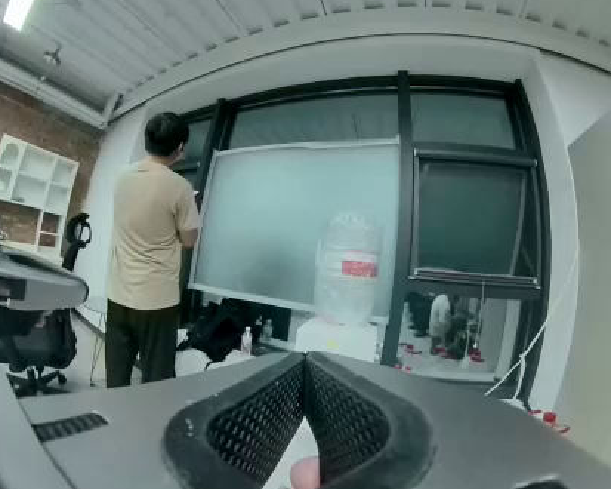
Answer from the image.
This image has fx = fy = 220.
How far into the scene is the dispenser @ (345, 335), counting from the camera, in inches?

30.5 inches

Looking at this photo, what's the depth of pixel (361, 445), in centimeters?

6.1 centimeters

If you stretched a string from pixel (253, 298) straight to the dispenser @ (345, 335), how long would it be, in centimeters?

103.7 centimeters

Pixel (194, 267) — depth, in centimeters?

188.7 centimeters

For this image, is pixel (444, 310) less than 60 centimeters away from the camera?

no

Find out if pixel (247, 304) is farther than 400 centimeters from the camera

no

